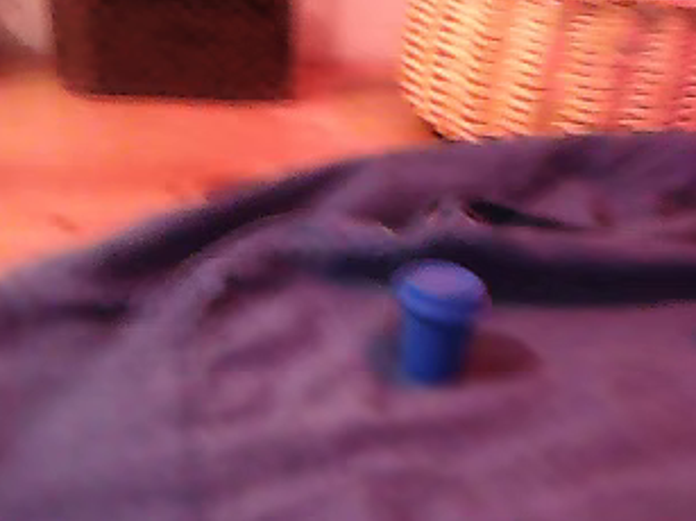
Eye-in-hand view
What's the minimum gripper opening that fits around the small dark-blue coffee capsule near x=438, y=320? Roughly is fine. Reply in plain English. About 0.03 m, judging by the image.
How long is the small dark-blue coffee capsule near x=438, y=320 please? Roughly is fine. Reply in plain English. Estimated 0.05 m.
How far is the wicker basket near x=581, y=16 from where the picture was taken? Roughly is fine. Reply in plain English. Close to 0.55 m.
